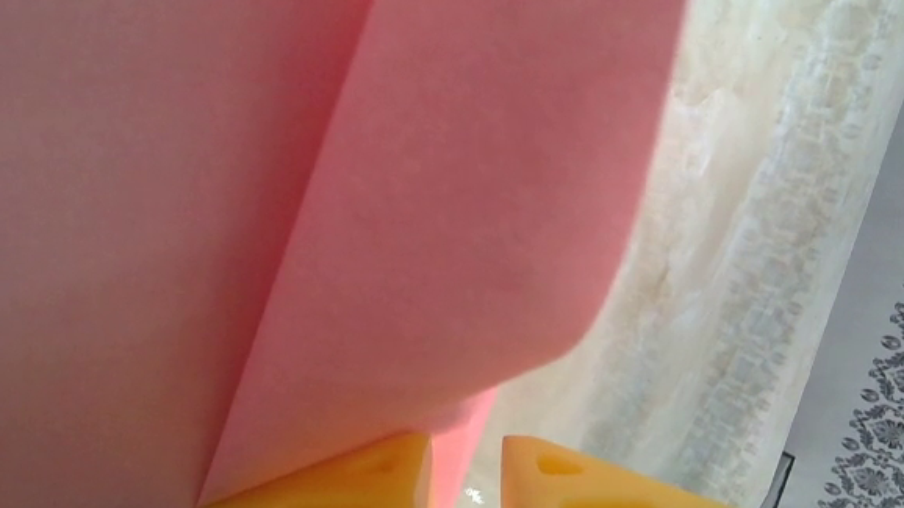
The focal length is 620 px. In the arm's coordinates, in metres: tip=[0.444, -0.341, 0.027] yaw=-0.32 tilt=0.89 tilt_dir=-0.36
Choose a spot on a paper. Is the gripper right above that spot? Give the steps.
Paper: at (171, 7)
Going straight down, the gripper lands at: (445, 448)
Offset right in the picture ≈ -0.027 m
Offset up in the picture ≈ 0.068 m
Picture right, in the arm's axes = (cos(yaw), sin(yaw)) = (cos(-0.32), sin(-0.32)) = (0.949, -0.315)
Picture up, in the arm's axes = (-sin(yaw), cos(yaw)) = (0.315, 0.949)
Move = offset right × picture right + offset up × picture up = -0.027 × (0.949, -0.315) + 0.068 × (0.315, 0.949) = (-0.004, 0.073) m
Target = tip + move = (0.444, -0.341) + (-0.004, 0.073) = (0.440, -0.268) m
Distance to move = √((-0.004)² + 0.073²) = 0.073 m
Lined up (within 0.02 m)? 0.073 ≥ 0.02, so no
